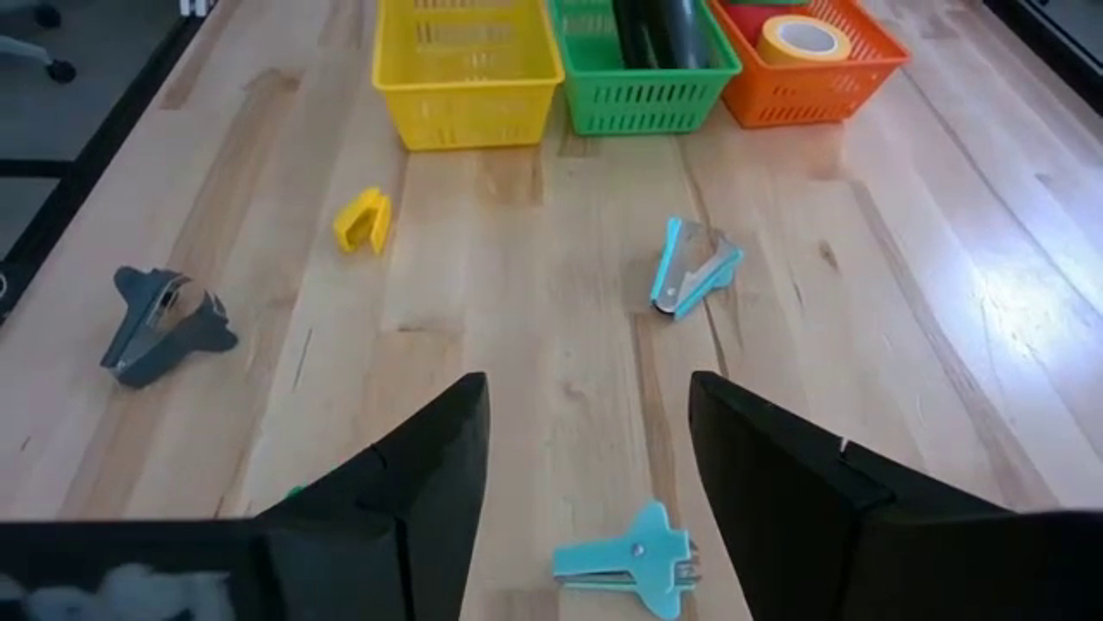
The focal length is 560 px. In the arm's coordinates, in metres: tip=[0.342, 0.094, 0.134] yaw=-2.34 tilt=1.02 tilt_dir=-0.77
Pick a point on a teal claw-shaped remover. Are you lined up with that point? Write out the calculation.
Teal claw-shaped remover: pixel (633, 561)
Going straight down, the gripper lands at: (580, 560)
Gap right in the image ≈ 0.018 m
Gap up in the image ≈ -0.002 m
Image right, in the arm's axes = (cos(yaw), sin(yaw)) = (cos(-2.34), sin(-2.34)) = (-0.696, -0.718)
Image up, in the arm's axes = (-sin(yaw), cos(yaw)) = (0.718, -0.696)
Move = gap right · image right + gap up · image up = 0.018 · (-0.696, -0.718) + (-0.002) · (0.718, -0.696) = (-0.014, -0.012) m
Target = tip + move = (0.342, 0.094) + (-0.014, -0.012) = (0.328, 0.082) m
Length of the move = √((-0.014)² + (-0.012)²) = 0.018 m
Lined up (within 0.02 m)? 0.018 < 0.02, so yes
